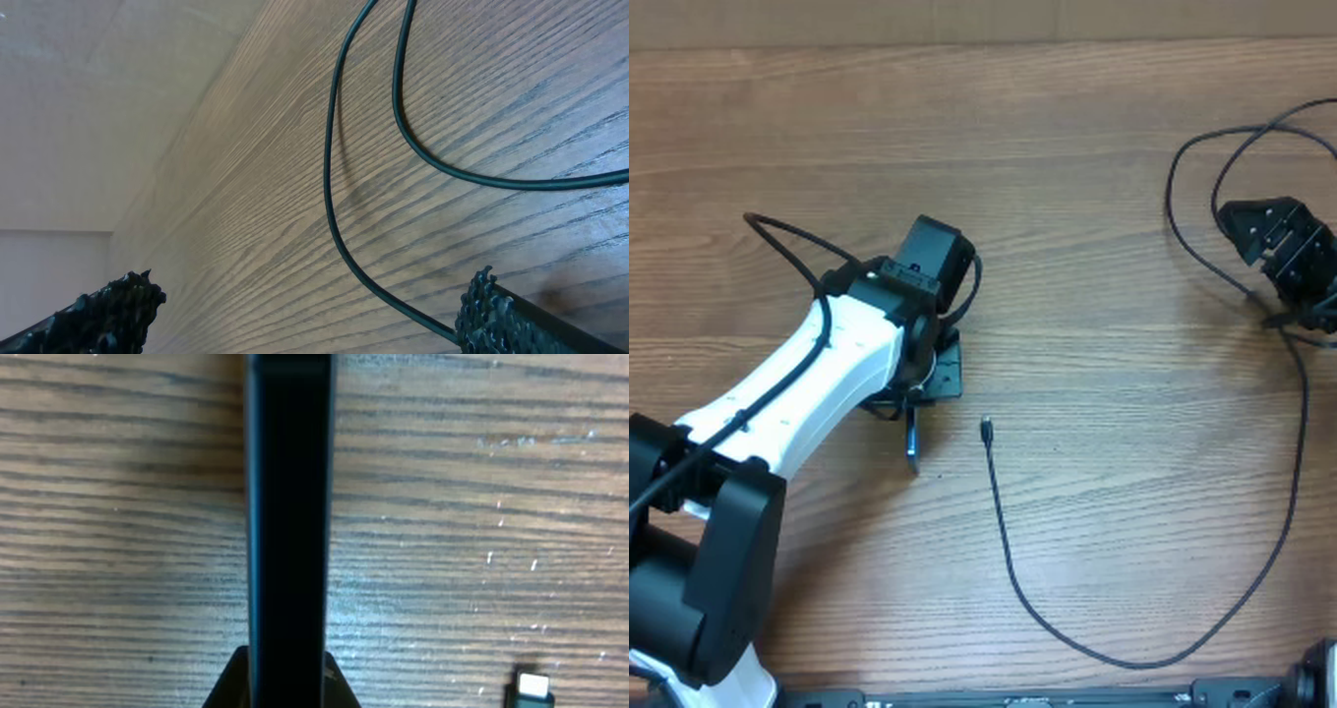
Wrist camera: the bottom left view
The phone seen at [288, 466] lies at roughly 0.048 meters from the camera.
The image puts the spot at pixel [388, 566] at a depth of 0.128 meters.
As the crow flies, the phone seen at [288, 466] to the spot at pixel [243, 547] is 0.078 meters.
